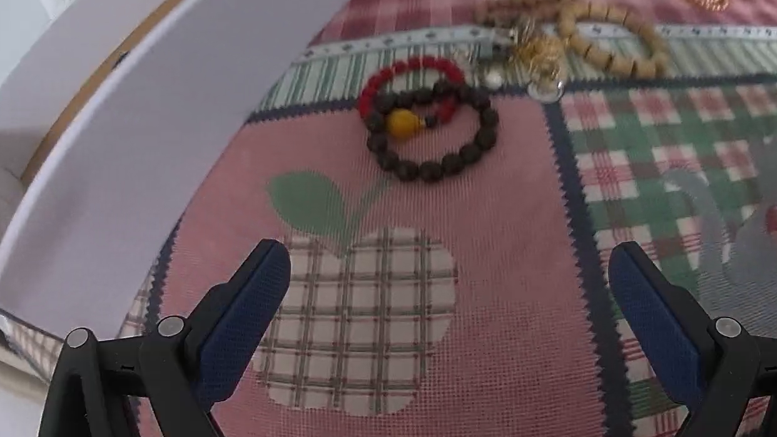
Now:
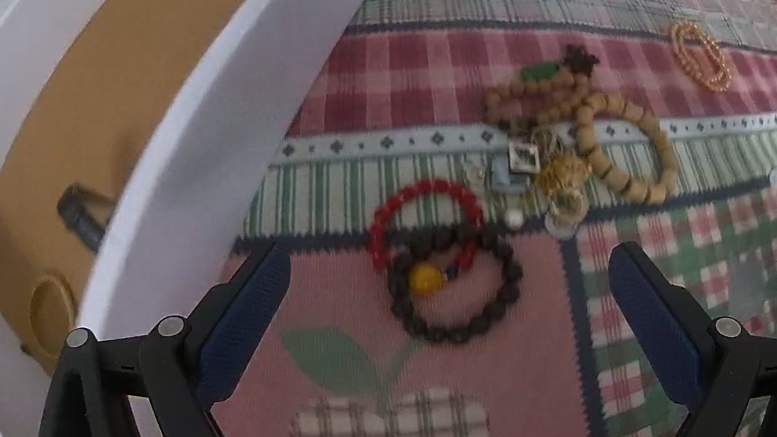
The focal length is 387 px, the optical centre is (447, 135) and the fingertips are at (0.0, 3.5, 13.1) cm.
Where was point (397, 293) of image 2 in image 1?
[374, 130]
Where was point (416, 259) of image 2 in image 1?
[397, 107]
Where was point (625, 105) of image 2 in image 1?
[608, 8]
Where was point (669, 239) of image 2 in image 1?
[669, 110]
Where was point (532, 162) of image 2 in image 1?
[510, 39]
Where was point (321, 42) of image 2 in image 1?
out of view
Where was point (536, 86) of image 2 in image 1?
out of view
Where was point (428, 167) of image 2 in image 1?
[420, 52]
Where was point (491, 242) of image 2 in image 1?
[468, 96]
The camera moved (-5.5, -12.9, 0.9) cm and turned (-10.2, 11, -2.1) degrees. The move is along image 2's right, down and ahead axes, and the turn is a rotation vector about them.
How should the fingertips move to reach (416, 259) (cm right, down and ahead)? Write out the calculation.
In image 1: (397, 107)
Lens distortion: small
Corrected for the turn = (397, 107) rotated by (10.2, -11, 2.1) degrees = (318, 30)
Disparity in y = 30 - 259 = -229 px
Pixels from centre = 30 - 135 = -105 px
Depth = (focal length * move down - pixels from centre * move ahead) / disparity = (387 * (-12.9) - (-105) * 0.9) / (-229) = (-4992.3 - (-94.5)) / (-229) = -4897.8 / (-229) = 21.4 cm
Right of the camera: about -1.7 cm
Down from the camera: about 7.2 cm
Offset = (right, down, depth) - fingertips = (-1.7, 7.2, 21.4) - (0.0, 3.5, 13.1) = (-1.7, 3.7, 8.3) cm
Is that point where the fingertips would close? no
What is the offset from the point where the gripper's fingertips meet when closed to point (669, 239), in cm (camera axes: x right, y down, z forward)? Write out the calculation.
In image 1: (669, 110)
Lens distortion: too large to triangulate
Estimated depth: about 23.7 cm
Right of the camera: about 15.9 cm
Down from the camera: about 7.5 cm
Offset = (right, down, depth) - fingertips = (15.9, 7.5, 23.7) - (0.0, 3.5, 13.1) = (15.9, 4.0, 10.6) cm
Is that point where the fingertips would close? no
